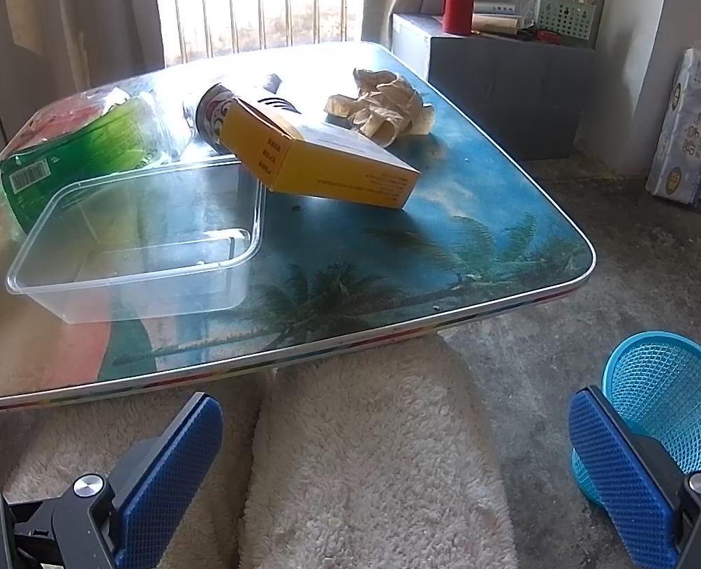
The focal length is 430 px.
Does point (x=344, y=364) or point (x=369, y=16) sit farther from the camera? Ranking point (x=344, y=364) and point (x=369, y=16) by depth, the farther comes out as point (x=369, y=16).
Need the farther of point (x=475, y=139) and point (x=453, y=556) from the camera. From the camera's viewpoint, the farther of point (x=475, y=139) and point (x=453, y=556) is point (x=475, y=139).
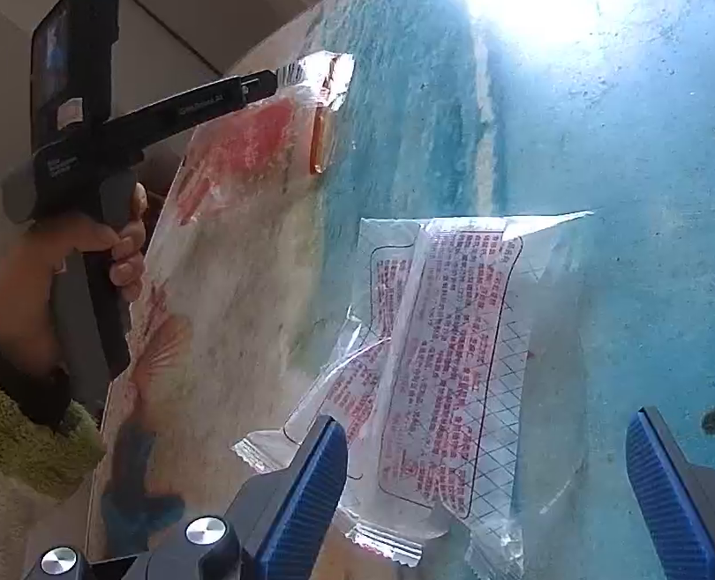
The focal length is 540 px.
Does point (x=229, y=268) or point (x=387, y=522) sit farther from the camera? Ranking point (x=229, y=268) and point (x=387, y=522) by depth, the farther comes out as point (x=229, y=268).
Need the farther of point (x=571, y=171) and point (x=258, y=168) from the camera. From the camera's viewpoint, the farther of point (x=571, y=171) and point (x=258, y=168) is point (x=258, y=168).
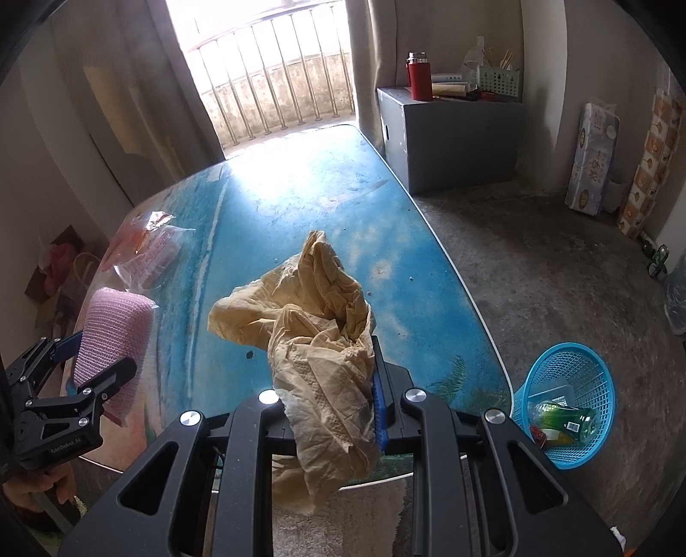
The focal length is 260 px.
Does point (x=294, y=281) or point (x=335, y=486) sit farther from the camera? Ranking point (x=294, y=281) and point (x=335, y=486) by depth, the farther comes out as point (x=294, y=281).
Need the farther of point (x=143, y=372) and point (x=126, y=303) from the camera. From the camera's viewpoint, the farther of point (x=143, y=372) and point (x=126, y=303) is point (x=143, y=372).
